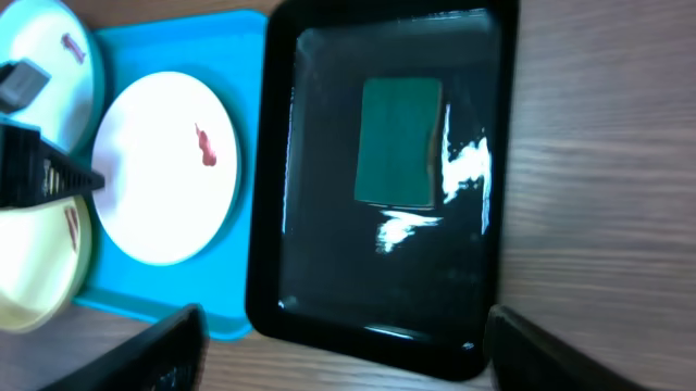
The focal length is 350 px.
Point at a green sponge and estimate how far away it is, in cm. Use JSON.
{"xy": [402, 101], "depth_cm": 25.8}
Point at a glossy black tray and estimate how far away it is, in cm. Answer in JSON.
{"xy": [373, 275], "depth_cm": 29.2}
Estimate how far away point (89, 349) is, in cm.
39.9
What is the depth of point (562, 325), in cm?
24.6
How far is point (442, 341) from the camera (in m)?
0.27
